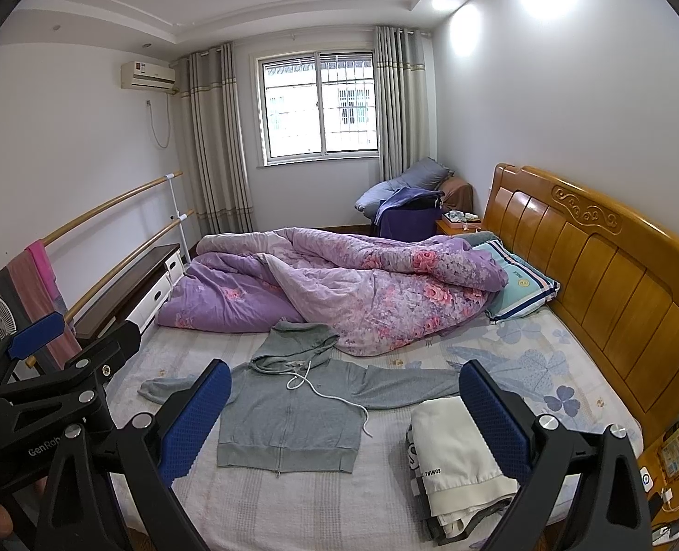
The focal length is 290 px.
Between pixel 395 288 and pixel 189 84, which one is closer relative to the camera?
pixel 395 288

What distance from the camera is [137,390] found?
0.85 metres

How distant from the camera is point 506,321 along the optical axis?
1130 millimetres

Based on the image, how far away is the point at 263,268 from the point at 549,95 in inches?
73.71

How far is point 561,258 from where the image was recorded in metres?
1.06

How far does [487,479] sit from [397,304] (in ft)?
2.47

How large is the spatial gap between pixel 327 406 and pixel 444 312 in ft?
1.92

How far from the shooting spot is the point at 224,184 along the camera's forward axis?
3.10 m

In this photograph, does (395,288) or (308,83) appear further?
(308,83)

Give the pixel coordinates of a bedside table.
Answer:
(657, 483)

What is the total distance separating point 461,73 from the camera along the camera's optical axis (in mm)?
1993

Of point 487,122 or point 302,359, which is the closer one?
point 302,359

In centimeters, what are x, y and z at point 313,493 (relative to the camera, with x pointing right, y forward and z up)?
(-7.1, 59.0, -57.8)

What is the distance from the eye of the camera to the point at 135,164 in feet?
6.80

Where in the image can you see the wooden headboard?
(621,278)

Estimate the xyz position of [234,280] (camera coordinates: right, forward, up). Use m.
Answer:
(-0.549, 1.414, -0.023)

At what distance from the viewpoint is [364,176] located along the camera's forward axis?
3.28 metres

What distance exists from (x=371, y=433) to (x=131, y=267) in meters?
2.48

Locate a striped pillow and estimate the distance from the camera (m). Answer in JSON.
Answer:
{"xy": [522, 287], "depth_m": 1.178}

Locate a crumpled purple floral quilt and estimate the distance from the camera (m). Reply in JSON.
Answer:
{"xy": [343, 292], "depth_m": 1.198}

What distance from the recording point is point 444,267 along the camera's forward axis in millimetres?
1124
